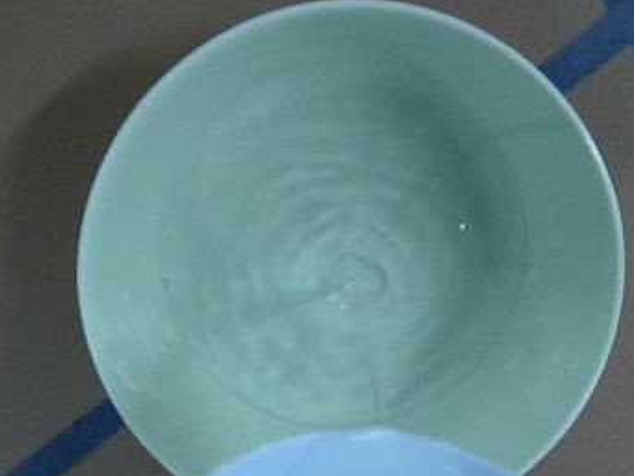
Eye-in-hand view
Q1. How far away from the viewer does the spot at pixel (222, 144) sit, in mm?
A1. Maybe 218 mm.

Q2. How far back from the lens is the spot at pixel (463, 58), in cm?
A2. Looks like 18.8 cm.

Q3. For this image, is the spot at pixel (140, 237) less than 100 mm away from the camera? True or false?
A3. False

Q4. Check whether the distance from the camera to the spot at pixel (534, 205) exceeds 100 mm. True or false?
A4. True

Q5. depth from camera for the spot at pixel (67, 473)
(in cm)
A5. 24.2 cm from the camera.

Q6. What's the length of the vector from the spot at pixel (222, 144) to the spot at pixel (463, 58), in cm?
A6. Roughly 6.4 cm.

